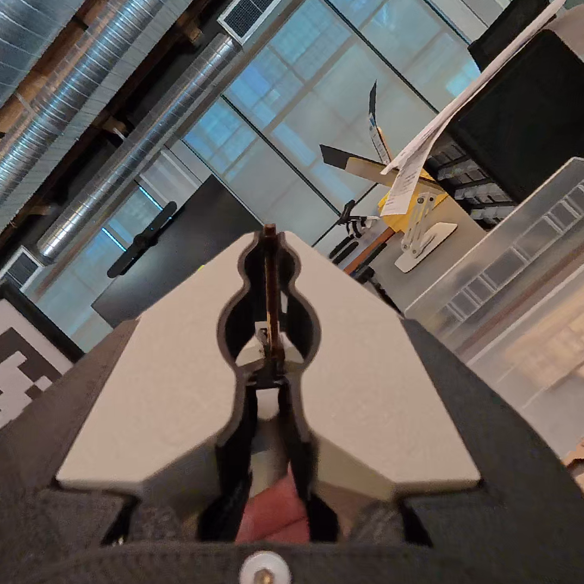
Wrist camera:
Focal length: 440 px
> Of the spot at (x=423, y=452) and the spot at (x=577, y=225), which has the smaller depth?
spot at (x=423, y=452)
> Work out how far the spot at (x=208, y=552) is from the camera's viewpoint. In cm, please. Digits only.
5.3
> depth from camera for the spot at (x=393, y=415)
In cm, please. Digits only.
7.6
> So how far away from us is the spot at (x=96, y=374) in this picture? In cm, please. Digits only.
8.0
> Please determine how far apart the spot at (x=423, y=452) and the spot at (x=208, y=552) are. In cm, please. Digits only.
3.5
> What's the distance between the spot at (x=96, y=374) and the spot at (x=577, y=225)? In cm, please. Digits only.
54.0
